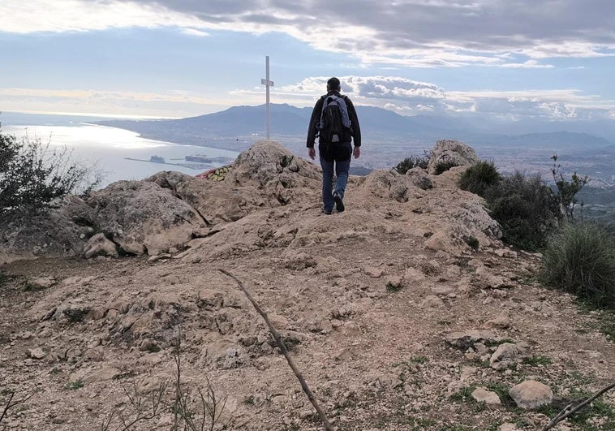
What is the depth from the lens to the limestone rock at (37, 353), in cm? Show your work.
Edge pixels: (27, 355), (45, 352)
Real size parallel to the image plane ≈ 18.6 cm
Size in pixels = √((45 - 27)² + (355 - 352)²) = 18 px
Focal length ≈ 510 px
Distance = focal length × real size / size in pixels = 510 × 18.6 / 18 = 527.0 cm
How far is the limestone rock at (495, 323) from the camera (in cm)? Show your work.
Edge pixels: (483, 324), (510, 324)
Real size parallel to the image plane ≈ 26.0 cm
Size in pixels = 510 - 483 = 27 px
Distance = focal length × real size / size in pixels = 510 × 26.0 / 27 = 491.1 cm
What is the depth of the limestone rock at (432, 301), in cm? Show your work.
Edge pixels: (421, 303), (443, 304)
Real size parallel to the image plane ≈ 24.6 cm
Size in pixels = √((443 - 421)² + (304 - 303)²) = 22 px
Distance = focal length × real size / size in pixels = 510 × 24.6 / 22 = 570.3 cm
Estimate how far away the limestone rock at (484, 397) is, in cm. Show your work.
Edge pixels: (471, 392), (501, 400)
Real size parallel to the image plane ≈ 21.8 cm
Size in pixels = √((501 - 471)² + (400 - 392)²) = 31 px
Distance = focal length × real size / size in pixels = 510 × 21.8 / 31 = 358.6 cm
